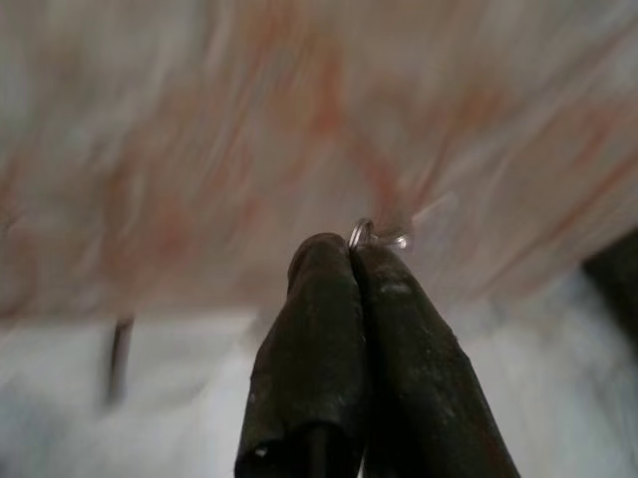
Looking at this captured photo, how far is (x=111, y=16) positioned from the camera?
0.194 metres

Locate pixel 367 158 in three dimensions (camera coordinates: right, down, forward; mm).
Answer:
(41, -60, 317)

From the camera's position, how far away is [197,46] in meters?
0.216

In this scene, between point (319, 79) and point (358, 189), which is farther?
point (358, 189)

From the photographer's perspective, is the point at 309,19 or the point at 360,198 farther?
the point at 360,198

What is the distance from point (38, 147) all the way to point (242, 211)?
148 millimetres

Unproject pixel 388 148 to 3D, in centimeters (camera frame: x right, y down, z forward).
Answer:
(5.7, -6.7, 31.3)

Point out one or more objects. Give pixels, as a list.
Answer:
- thin metal key ring (364,236)

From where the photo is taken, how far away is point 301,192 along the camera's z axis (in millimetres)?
336

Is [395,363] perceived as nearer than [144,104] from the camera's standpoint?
Yes

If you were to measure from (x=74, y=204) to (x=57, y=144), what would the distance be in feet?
0.199

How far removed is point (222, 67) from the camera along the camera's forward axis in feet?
0.749

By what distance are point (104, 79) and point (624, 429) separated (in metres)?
1.102

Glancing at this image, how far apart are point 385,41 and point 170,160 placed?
6.28 inches

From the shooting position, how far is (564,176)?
0.390 m

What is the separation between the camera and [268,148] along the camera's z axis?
0.946 feet

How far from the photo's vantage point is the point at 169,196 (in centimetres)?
30.7

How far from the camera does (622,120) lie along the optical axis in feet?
1.095
